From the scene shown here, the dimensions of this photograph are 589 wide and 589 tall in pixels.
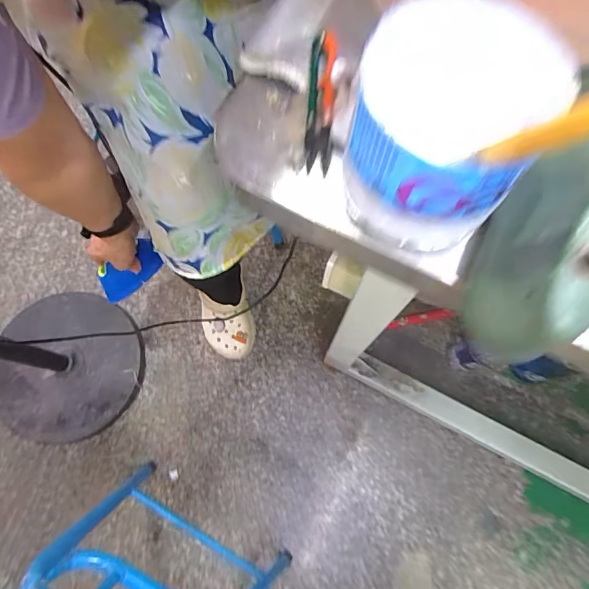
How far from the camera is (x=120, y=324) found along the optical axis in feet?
3.45

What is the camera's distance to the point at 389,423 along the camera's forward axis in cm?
94.8

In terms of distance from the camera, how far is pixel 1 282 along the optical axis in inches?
41.26

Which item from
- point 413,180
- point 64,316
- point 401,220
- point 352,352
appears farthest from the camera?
point 64,316

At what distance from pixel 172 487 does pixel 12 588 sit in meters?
0.35

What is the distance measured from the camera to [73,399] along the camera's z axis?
92.3 centimetres

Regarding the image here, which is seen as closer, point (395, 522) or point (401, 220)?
point (401, 220)

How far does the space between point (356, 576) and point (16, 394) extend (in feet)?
2.64

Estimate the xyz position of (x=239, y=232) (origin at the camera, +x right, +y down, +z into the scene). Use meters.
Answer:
(-0.060, -0.067, 0.475)

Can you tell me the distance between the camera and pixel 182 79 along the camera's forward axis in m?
0.42

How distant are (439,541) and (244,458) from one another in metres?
0.43

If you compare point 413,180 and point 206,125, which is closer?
point 413,180

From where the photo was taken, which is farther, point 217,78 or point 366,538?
point 366,538

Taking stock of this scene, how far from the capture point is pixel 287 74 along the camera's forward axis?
1.056 feet

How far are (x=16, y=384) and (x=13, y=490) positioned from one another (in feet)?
0.71

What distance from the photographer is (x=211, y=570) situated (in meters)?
0.86

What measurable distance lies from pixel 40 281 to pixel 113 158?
646 mm

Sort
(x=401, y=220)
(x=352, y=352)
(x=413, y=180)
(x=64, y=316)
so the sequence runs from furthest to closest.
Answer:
(x=64, y=316), (x=352, y=352), (x=401, y=220), (x=413, y=180)

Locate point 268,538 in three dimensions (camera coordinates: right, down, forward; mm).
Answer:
(-52, 493, 880)

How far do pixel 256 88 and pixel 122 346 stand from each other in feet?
2.52

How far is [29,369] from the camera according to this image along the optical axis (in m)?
0.96

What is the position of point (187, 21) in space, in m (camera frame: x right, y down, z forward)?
(-0.104, -0.266, 0.425)

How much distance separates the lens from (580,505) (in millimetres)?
897
